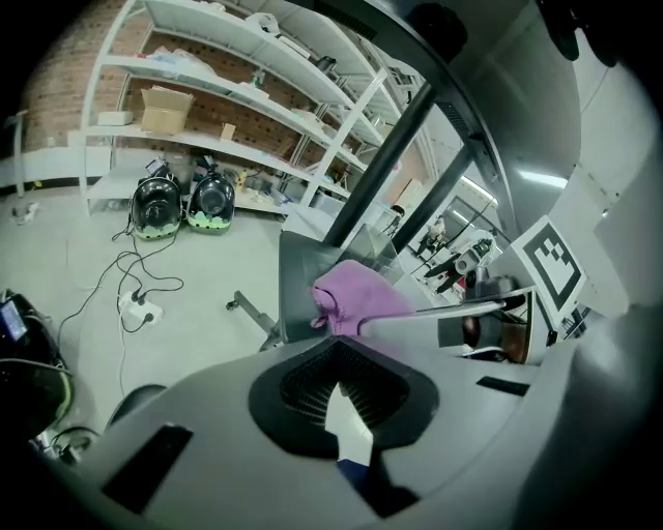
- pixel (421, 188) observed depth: 4307 mm
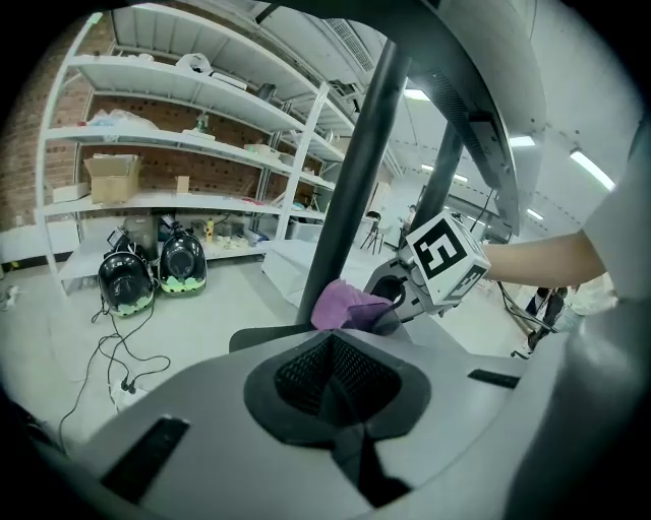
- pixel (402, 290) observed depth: 204 mm
